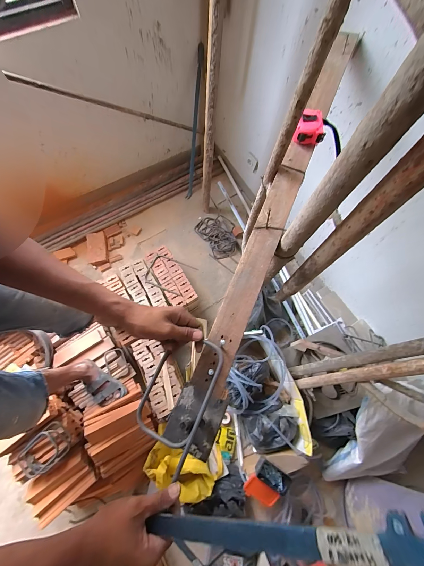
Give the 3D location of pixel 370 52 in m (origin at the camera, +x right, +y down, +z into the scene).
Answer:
(0.445, -0.646, 0.687)

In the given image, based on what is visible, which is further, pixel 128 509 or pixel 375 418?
pixel 375 418

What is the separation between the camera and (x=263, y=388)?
3.957 feet

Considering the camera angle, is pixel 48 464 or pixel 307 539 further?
pixel 48 464

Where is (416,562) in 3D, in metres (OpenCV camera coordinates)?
(0.149, 0.203, 0.178)

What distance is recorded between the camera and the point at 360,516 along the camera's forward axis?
1044mm

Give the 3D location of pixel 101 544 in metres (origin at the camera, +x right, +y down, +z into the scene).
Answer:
(-0.128, 0.302, 0.283)

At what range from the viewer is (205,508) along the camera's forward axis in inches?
41.80

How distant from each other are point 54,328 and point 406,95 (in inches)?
32.35

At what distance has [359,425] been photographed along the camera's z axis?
37.99 inches

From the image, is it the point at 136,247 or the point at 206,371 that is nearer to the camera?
the point at 206,371

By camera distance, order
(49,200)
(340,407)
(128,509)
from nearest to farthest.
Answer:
(128,509) → (340,407) → (49,200)

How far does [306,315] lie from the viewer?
1398 millimetres

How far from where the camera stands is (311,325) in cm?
137.4

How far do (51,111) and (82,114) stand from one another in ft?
0.39

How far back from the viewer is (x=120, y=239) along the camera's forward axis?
5.038 ft

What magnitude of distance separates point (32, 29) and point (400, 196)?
1.28m

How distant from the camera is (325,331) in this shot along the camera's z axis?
1.15 metres

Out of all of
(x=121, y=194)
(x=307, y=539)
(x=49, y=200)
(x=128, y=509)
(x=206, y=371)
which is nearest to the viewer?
(x=307, y=539)

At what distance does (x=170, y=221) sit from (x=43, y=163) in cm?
71.9

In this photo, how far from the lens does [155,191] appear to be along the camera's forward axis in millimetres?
1626

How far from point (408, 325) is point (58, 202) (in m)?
1.89

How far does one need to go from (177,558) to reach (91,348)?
0.99 metres
